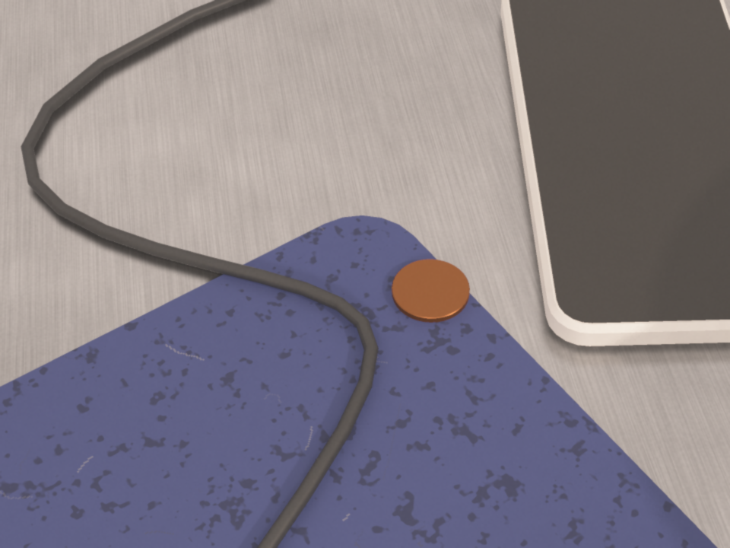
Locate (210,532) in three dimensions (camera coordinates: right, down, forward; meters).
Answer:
(-0.034, 0.057, 0.278)

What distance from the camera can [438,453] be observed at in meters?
0.29

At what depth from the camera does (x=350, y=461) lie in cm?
28.9

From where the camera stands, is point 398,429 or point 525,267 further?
point 525,267

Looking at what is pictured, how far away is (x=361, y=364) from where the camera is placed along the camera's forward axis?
0.30 m

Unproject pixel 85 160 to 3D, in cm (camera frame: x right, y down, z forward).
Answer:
(-8.0, -3.2, 35.7)

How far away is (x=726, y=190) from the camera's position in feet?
1.09

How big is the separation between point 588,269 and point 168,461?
0.11 metres

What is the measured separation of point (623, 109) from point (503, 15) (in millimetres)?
56

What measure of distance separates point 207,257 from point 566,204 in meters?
0.10

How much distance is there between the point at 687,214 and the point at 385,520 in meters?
0.12

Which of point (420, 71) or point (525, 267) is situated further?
point (420, 71)

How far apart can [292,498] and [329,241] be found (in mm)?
81

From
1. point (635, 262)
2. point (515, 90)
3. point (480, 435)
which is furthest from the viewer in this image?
point (515, 90)

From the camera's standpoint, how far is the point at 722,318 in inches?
12.01

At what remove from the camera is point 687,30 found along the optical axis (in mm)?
378

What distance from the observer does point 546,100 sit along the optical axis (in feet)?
1.18

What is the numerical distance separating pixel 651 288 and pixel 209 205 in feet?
0.40

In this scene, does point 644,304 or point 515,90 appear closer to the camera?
point 644,304

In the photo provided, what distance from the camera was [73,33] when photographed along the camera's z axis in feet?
1.30

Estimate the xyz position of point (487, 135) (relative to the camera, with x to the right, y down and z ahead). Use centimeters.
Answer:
(3.5, -4.0, 36.1)

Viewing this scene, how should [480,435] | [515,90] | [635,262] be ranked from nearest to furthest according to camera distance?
[480,435], [635,262], [515,90]

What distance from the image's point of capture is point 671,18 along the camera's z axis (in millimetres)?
382
